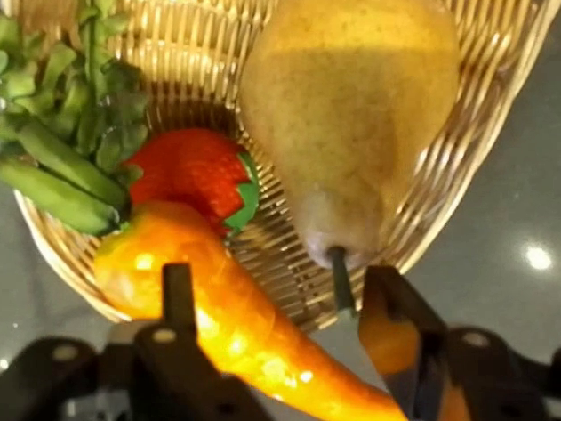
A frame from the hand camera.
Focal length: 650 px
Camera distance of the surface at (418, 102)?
20 cm
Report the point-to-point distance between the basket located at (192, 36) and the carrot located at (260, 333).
11 cm
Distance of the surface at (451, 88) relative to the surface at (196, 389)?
14 cm
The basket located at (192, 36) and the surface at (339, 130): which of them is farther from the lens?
The basket located at (192, 36)
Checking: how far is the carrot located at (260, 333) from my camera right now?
21 cm
